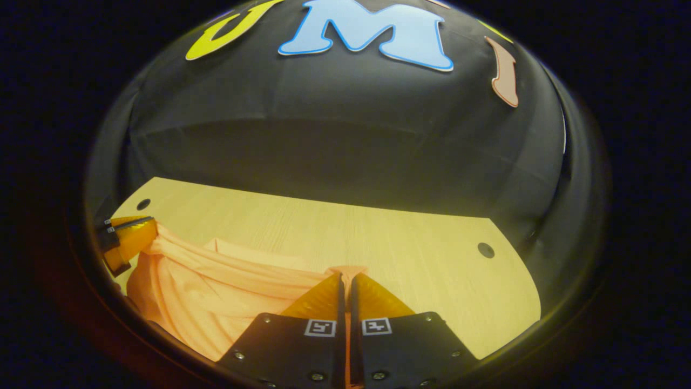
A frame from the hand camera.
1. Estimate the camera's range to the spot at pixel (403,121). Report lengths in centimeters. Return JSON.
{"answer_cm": 28.0}
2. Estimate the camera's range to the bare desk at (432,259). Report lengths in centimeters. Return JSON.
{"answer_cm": 25.3}
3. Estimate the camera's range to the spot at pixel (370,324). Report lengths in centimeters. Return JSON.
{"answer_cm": 6.2}
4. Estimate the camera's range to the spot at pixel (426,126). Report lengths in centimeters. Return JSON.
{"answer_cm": 28.3}
